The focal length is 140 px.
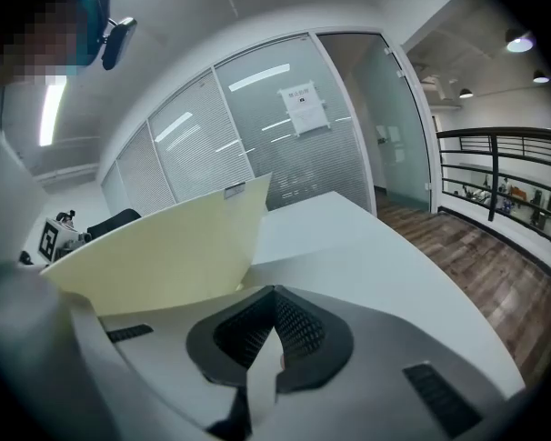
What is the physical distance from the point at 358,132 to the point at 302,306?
134.6 centimetres

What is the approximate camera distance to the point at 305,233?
43.1 centimetres

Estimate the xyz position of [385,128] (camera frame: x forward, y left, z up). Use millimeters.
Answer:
(1236, -1347, 1136)

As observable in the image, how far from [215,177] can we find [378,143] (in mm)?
2127

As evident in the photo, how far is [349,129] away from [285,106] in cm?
56.8

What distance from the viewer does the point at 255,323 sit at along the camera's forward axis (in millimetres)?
79

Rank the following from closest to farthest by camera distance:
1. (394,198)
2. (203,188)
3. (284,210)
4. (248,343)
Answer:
(248,343)
(284,210)
(203,188)
(394,198)

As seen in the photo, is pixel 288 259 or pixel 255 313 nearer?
pixel 255 313

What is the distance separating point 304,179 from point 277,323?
1.194m

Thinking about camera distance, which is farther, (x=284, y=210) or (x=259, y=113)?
(x=259, y=113)

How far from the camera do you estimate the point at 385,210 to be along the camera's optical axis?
159.1cm

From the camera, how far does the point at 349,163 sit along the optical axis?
1.053 m

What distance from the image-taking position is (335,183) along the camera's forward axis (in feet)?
3.738

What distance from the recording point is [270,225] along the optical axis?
1.979ft

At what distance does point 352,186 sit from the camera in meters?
1.126

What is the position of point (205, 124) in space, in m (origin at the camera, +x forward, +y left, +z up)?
(1.084, 0.671, 0.922)

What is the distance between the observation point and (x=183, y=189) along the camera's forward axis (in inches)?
52.57

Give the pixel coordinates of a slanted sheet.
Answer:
[156,250]
